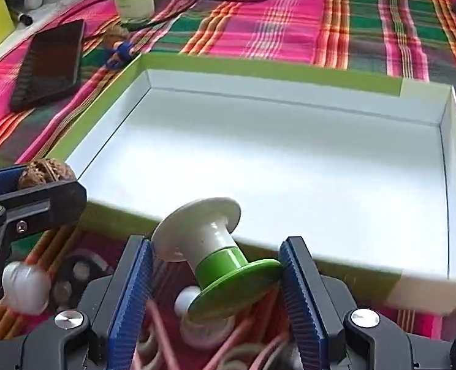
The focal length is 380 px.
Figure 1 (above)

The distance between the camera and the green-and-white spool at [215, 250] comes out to 12 centimeters.
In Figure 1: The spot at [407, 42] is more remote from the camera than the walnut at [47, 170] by 17 centimeters.
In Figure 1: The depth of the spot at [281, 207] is 22 centimeters.
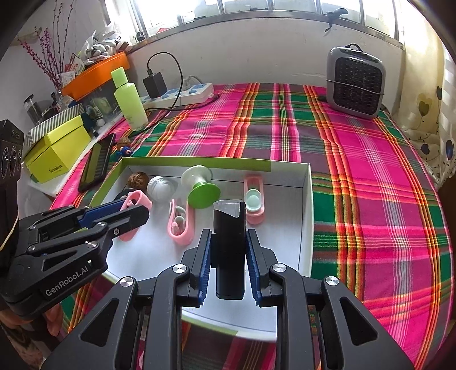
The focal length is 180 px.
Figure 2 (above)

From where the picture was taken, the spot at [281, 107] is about 29 centimeters away.
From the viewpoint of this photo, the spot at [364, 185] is 16 centimeters away.
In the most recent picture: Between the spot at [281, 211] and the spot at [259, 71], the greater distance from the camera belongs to the spot at [259, 71].
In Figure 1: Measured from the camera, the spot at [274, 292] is 18 centimeters away.
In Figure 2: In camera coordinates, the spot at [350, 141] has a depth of 21 centimeters.
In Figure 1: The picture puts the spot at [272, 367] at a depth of 14 centimeters.
